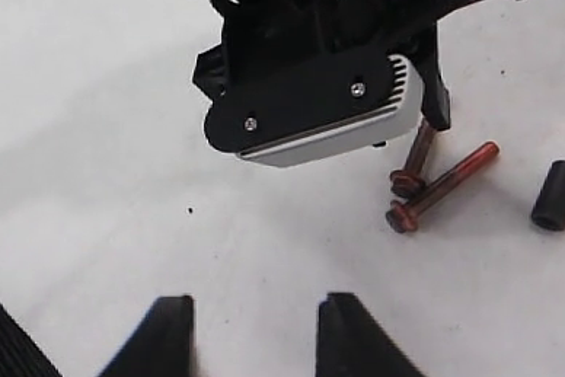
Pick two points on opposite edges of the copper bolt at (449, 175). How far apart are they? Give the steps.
True size ~ 7.1 cm
Opposite edges: (392, 227), (486, 142)
Size in the image = sqrt((486 - 392)**2 + (227 - 142)**2) = 127 px
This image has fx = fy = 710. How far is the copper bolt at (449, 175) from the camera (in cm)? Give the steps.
Distance = focal length * true size / size in the image = 710 * 7.1 / 127 = 39.7 cm
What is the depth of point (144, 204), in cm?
44.8
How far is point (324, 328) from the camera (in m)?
0.110
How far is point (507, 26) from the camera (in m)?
0.434
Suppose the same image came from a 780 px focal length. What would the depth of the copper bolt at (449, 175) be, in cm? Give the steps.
Distance = focal length * true size / size in the image = 780 * 7.1 / 127 = 43.6 cm
